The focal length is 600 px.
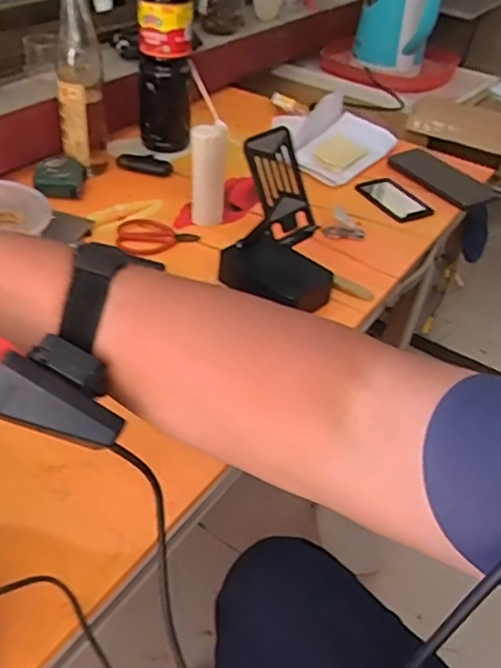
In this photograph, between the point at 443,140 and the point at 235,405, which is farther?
the point at 443,140

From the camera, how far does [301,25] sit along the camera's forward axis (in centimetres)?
132.5

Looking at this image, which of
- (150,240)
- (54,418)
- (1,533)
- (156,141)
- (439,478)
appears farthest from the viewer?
(156,141)

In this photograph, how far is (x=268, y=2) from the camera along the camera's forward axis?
1.32 m

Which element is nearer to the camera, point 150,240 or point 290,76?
point 150,240

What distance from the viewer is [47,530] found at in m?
0.44

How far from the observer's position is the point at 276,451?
30.0 cm

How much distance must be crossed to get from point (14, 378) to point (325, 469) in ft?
0.51

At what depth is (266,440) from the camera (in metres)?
0.30

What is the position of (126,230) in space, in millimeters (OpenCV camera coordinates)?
(-160, -133, 778)

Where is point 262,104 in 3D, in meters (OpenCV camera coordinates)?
(0.021, -0.413, 1.115)

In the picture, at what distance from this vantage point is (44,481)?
0.48 meters

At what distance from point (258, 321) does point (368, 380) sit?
0.203ft

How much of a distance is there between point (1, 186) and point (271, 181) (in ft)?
0.99

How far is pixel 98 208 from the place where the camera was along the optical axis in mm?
801

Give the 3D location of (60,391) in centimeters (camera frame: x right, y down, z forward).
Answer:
(-9.3, 2.9, 29.0)

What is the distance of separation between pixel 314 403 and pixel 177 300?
0.09m

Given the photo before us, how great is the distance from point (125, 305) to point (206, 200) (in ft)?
1.72

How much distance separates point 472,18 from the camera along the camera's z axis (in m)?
1.48

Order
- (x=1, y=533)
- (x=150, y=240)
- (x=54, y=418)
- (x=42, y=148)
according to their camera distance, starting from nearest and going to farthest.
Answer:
(x=54, y=418) < (x=1, y=533) < (x=150, y=240) < (x=42, y=148)

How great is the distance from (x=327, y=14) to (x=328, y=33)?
0.05 metres

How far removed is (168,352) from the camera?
29.8cm

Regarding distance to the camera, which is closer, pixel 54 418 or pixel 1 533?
pixel 54 418
